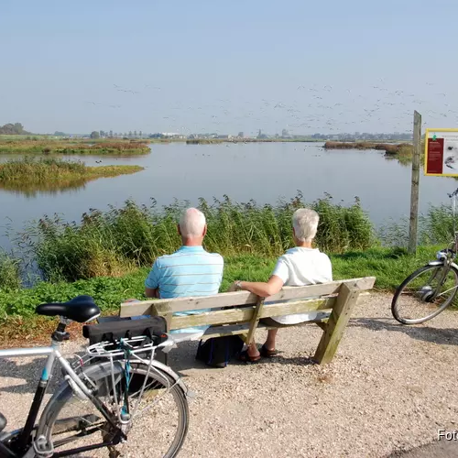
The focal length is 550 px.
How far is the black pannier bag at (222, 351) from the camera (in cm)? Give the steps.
Edge pixels: (195, 354), (242, 350)
True size ≈ 35.3 cm
Size in the image = √((242 - 195)² + (354 - 350)²) = 47 px
Distance from the camera = focal length × true size / size in the image = 550 × 35.3 / 47 = 413.1 cm
